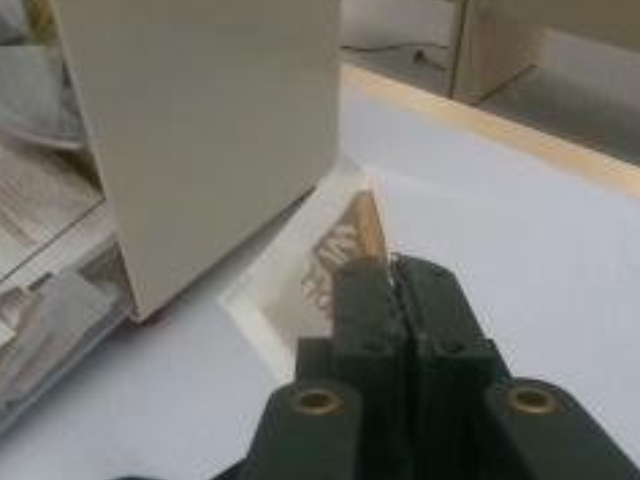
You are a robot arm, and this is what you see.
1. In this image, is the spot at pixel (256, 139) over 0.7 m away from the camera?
no
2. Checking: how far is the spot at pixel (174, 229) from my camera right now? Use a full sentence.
From where the picture was taken, the spot at pixel (174, 229) is about 0.255 m away.
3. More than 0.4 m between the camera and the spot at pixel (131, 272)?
no
